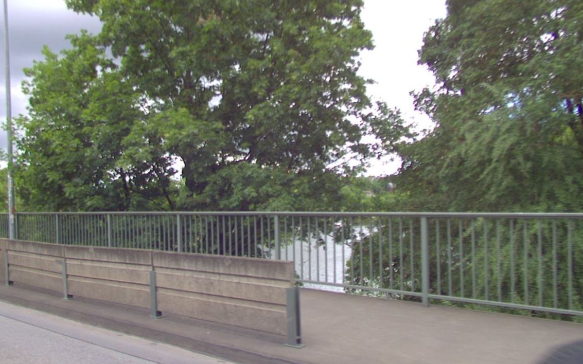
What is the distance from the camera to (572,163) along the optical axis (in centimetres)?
858

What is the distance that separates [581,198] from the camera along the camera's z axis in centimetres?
842

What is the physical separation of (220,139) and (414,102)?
6224mm

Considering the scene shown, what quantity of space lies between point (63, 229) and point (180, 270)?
8073 millimetres

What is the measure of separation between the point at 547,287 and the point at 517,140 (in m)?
2.12

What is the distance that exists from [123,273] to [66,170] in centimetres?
819

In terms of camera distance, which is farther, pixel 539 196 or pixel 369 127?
pixel 369 127

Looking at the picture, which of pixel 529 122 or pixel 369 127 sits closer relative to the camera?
pixel 529 122

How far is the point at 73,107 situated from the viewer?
12.5 meters

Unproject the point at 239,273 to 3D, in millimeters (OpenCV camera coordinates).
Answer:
(-564, 954, 5435)

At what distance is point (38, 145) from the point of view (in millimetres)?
13694

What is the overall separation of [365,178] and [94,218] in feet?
21.9

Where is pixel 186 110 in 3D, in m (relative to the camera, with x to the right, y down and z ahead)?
(-2.19, -1.45, 10.60)

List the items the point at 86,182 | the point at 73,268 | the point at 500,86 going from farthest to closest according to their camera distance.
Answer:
the point at 86,182, the point at 500,86, the point at 73,268

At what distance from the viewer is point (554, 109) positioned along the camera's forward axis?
7.58 meters

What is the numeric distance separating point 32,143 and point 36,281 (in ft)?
22.7

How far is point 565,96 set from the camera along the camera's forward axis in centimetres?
768

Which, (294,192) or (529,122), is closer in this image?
(529,122)

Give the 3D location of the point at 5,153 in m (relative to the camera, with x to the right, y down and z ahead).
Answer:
(-7.90, -0.79, 13.45)

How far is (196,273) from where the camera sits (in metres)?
5.75

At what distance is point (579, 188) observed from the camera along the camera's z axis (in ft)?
28.4

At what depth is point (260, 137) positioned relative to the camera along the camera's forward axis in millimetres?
13127

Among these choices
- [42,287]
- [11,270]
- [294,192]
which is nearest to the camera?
[42,287]
